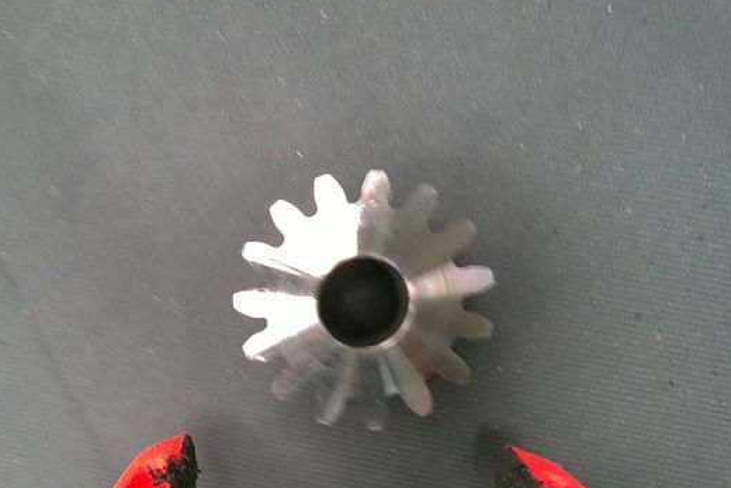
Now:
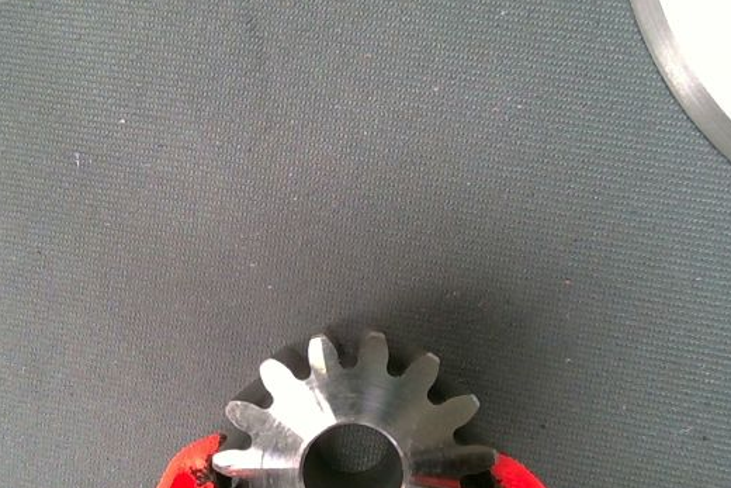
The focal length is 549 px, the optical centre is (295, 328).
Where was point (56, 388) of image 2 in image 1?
[89, 207]
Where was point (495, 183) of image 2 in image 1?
out of view
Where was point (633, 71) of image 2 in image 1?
out of view
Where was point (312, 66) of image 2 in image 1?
out of view
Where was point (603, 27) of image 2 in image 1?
out of view
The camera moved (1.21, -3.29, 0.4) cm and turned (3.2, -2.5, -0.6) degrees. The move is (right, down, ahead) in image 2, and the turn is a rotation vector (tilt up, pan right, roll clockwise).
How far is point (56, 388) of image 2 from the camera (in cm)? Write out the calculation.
In image 1: (89, 207)
Lens distortion: small
With the camera's turn undone = (89, 207) rotated by (-3.2, 2.5, 0.6) degrees = (119, 238)
Parallax in y = 238 − 388 = -150 px
Pixels from centre = 238 − 328 = -90 px
Depth = (focal length × move down − pixels from centre × move ahead) / parallax = (549 × (-3.29) − (-90) × 0.4) / (-150) = (-1806.21 − (-36)) / (-150) = -1770.21 / (-150) = 11.8 cm
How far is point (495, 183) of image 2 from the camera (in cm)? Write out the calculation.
In image 1: out of view, so can't triangulate
Estimated depth ≈ 10.5 cm
